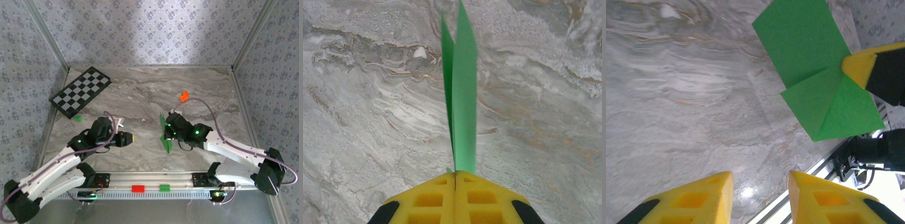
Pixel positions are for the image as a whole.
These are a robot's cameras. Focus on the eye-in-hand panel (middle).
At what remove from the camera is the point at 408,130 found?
25.4 centimetres

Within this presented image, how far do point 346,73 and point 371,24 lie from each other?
0.301 ft

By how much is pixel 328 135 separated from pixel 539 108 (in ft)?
1.051

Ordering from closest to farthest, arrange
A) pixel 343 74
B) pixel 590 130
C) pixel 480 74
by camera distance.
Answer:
pixel 590 130 < pixel 480 74 < pixel 343 74

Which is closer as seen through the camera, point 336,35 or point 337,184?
point 337,184

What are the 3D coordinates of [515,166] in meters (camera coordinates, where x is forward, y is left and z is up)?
(0.206, -0.071, -0.061)

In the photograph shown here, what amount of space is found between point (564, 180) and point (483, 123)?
0.105 meters

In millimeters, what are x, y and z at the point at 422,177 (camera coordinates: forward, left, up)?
(238, 40, -85)

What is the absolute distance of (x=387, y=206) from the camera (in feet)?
0.202

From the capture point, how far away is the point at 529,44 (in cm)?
22.0

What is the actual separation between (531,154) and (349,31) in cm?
34.7

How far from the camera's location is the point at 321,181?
289 millimetres

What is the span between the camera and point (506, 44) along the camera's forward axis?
8.99 inches

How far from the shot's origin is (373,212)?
0.253 m

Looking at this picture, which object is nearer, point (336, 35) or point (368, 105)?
point (368, 105)

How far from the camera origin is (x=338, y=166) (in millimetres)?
283

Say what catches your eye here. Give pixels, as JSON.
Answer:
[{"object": "sheet", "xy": [464, 93]}]

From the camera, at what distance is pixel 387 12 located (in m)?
0.295
